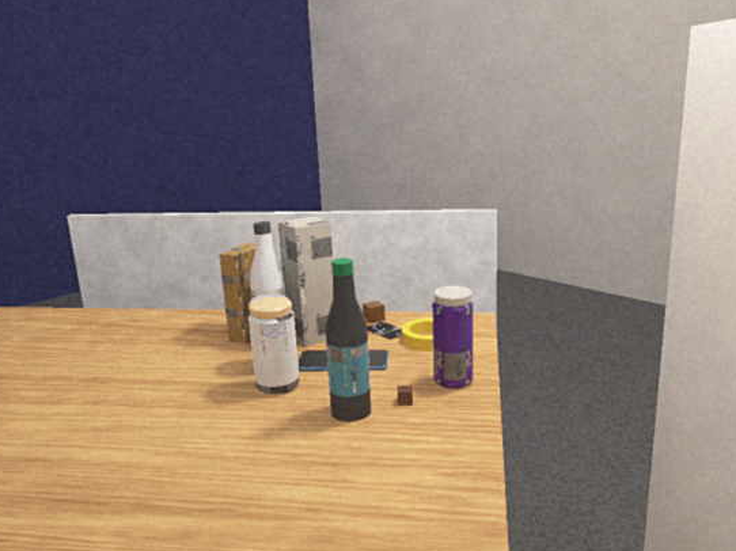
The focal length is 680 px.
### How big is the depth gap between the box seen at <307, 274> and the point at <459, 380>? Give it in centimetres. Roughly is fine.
17 cm

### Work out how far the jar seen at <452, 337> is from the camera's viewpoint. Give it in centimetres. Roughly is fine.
103 cm

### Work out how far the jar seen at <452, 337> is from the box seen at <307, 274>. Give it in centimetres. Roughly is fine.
32 cm

